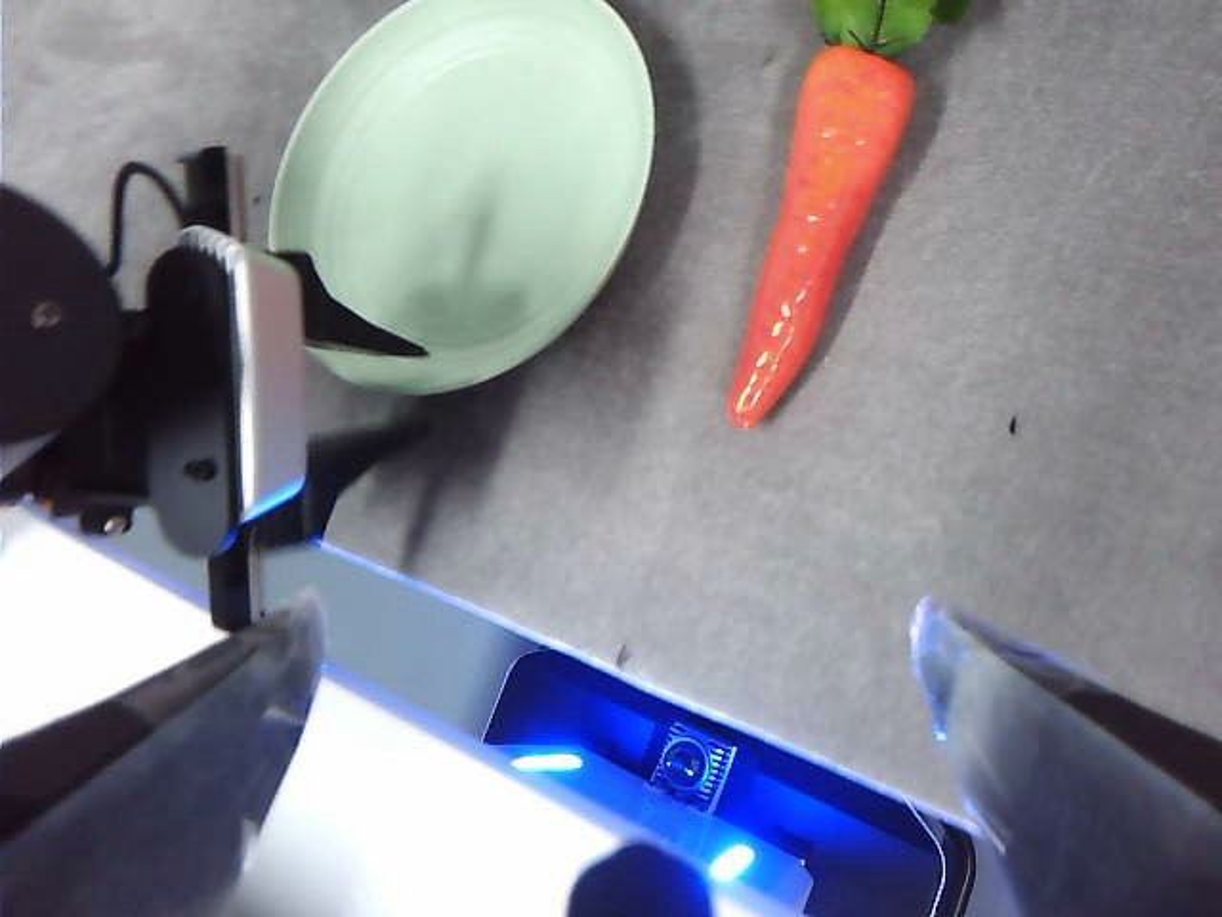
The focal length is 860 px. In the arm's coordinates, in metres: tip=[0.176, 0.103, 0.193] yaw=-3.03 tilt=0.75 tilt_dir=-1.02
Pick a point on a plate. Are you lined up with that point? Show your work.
Plate: at (480, 174)
Where the gripper would land if lowered straight down: (817, 675)
Gap right in the picture ≈ -0.145 m
Gap up in the picture ≈ 0.232 m
Picture right, in the arm's axes = (cos(yaw), sin(yaw)) = (cos(-3.03), sin(-3.03)) = (-0.994, -0.111)
Picture up, in the arm's axes = (-sin(yaw), cos(yaw)) = (0.111, -0.994)
Move = gap right × picture right + gap up × picture up = -0.145 × (-0.994, -0.111) + 0.232 × (0.111, -0.994) = (0.170, -0.215) m
New position = tip + move = (0.176, 0.103) + (0.170, -0.215) = (0.346, -0.112) m
Distance to move = √(0.170² + (-0.215)²) = 0.274 m
Lined up (within 0.02 m)? 0.274 ≥ 0.02, so no
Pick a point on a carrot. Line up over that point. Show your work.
Carrot: at (820, 209)
Where the gripper would land if lowered straight down: (817, 675)
Gap right in the picture ≈ 0.016 m
Gap up in the picture ≈ 0.158 m
Picture right, in the arm's axes = (cos(yaw), sin(yaw)) = (cos(-3.03), sin(-3.03)) = (-0.994, -0.111)
Picture up, in the arm's axes = (-sin(yaw), cos(yaw)) = (0.111, -0.994)
Move = gap right × picture right + gap up × picture up = 0.016 × (-0.994, -0.111) + 0.158 × (0.111, -0.994) = (0.002, -0.159) m
New position = tip + move = (0.176, 0.103) + (0.002, -0.159) = (0.178, -0.056) m
Distance to move = √(0.002² + (-0.159)²) = 0.159 m
Lined up before moving (within 0.02 m)? 0.159 ≥ 0.02, so no
